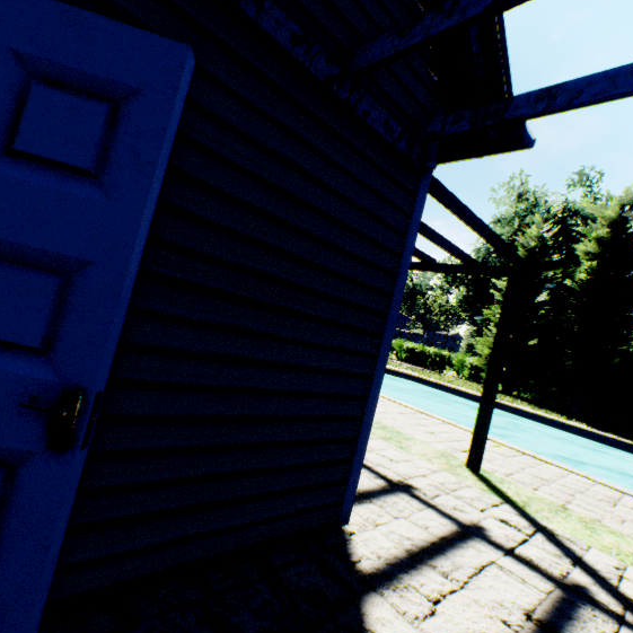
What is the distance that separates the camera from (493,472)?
17.6 feet

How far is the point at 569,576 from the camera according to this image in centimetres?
298

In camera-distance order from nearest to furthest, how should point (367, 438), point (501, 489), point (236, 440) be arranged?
point (236, 440), point (367, 438), point (501, 489)

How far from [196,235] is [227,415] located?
3.29ft

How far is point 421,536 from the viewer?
3.03 metres

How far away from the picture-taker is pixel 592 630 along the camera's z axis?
2385 millimetres

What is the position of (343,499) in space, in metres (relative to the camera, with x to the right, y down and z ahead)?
(0.21, 1.42, 2.86)

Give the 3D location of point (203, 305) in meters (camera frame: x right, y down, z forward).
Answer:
(-0.58, -0.06, 1.86)

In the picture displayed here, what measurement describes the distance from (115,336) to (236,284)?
0.93m

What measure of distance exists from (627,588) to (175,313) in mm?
4156

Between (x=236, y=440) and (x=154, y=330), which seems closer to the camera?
(x=154, y=330)

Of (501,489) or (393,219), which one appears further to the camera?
(501,489)

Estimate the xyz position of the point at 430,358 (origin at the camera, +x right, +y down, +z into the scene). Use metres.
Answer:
(9.91, 3.58, 31.28)

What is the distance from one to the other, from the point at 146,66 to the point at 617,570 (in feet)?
16.2

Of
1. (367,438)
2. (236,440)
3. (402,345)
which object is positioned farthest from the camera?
(402,345)

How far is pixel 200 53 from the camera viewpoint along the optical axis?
65.3 inches

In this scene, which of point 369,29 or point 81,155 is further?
point 369,29

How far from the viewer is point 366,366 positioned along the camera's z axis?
281 centimetres

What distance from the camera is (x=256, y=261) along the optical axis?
203 cm

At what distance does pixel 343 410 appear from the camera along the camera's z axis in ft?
8.90

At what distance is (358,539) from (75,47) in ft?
10.4

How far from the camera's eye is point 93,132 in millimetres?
1035

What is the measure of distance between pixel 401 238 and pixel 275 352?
1.41 metres
